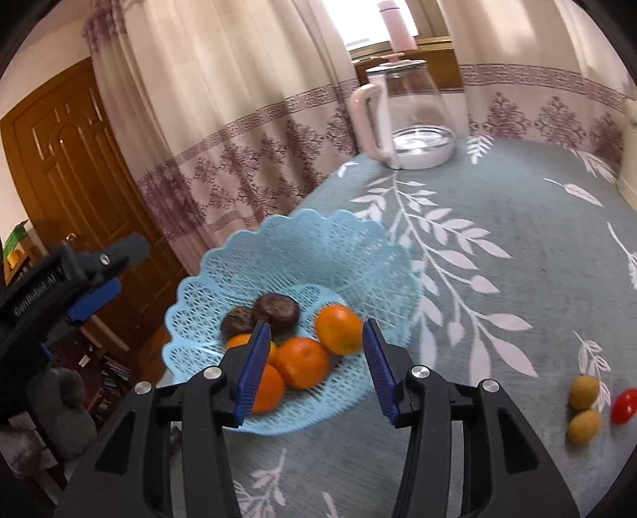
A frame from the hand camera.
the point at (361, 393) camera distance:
12 cm
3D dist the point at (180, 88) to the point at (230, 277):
95 cm
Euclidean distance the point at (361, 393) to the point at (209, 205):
123 cm
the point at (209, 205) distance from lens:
115 cm
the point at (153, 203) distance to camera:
122 cm
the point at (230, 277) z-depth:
26 cm
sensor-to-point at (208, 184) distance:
110 cm
